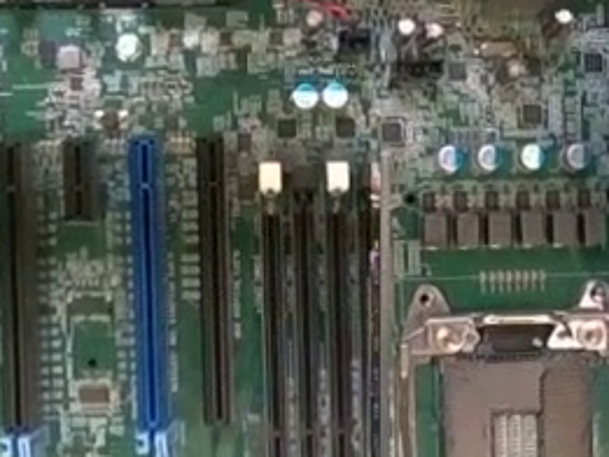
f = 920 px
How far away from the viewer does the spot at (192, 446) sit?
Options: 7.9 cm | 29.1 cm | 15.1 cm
29.1 cm
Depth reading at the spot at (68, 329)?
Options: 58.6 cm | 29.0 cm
29.0 cm
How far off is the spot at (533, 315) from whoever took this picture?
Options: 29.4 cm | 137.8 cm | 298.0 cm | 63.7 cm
29.4 cm
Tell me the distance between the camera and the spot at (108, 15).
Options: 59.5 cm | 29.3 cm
29.3 cm
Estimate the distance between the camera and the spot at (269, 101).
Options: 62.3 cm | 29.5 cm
29.5 cm
